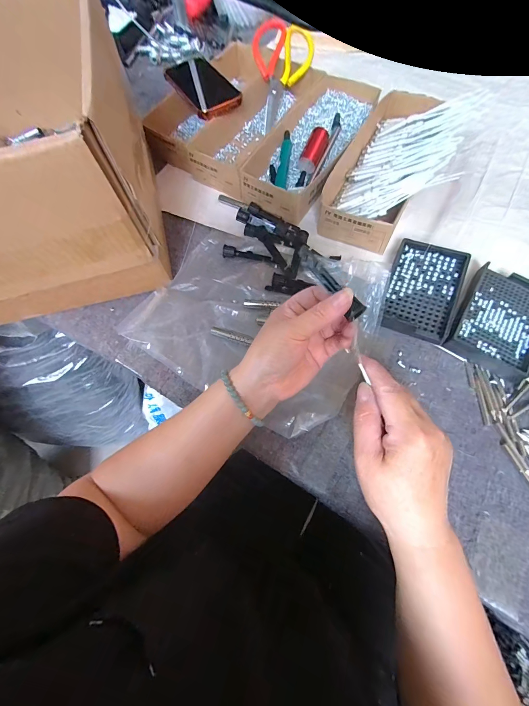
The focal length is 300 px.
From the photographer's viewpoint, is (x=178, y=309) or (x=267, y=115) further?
(x=267, y=115)

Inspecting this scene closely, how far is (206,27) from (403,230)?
2.279 feet

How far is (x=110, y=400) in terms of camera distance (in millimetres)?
719

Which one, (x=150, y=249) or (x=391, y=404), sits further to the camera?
(x=150, y=249)

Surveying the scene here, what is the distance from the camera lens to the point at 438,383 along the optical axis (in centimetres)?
35.9

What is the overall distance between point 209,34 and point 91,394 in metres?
0.851

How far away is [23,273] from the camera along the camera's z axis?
0.331m

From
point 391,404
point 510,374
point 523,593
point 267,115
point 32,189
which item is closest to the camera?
point 391,404

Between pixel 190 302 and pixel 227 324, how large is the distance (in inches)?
2.29

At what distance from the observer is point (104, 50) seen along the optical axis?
0.312 metres

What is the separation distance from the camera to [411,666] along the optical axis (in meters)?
0.228

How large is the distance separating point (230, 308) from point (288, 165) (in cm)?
26.6

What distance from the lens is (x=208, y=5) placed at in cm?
72.5

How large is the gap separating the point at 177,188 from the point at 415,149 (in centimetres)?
38.6

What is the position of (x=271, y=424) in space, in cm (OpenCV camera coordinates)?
(0.9, 8.2, 34.9)

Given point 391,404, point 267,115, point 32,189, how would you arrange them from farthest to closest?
point 267,115, point 32,189, point 391,404

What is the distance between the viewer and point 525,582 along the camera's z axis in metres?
0.282

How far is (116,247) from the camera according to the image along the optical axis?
0.332 m

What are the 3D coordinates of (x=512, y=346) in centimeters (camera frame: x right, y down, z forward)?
(29.3, -0.8, 35.7)

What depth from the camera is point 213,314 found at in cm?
40.5

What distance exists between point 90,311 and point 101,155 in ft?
0.752

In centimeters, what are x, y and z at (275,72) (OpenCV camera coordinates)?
(2.0, -50.0, 53.7)

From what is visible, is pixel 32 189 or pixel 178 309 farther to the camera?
pixel 178 309
